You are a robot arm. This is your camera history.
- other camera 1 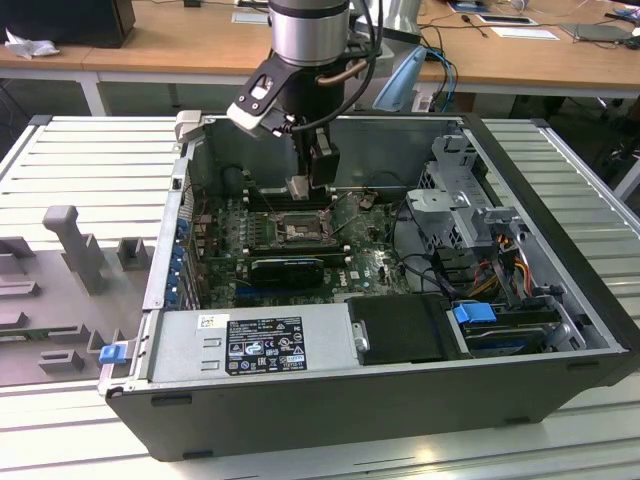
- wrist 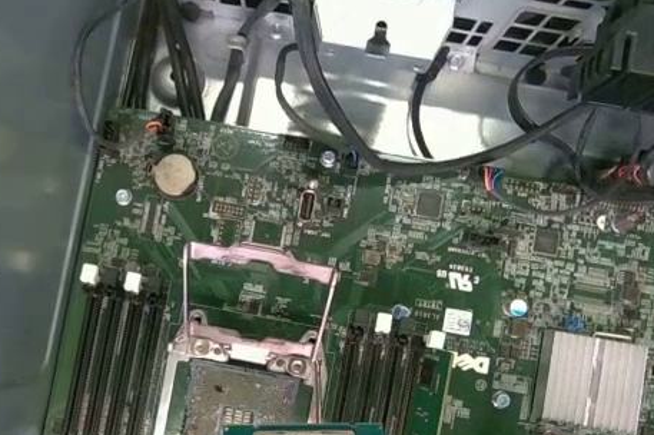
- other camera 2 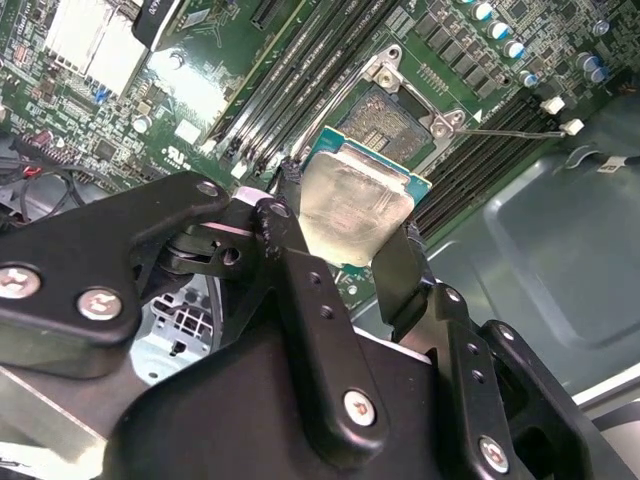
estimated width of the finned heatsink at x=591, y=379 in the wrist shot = 5 centimetres.
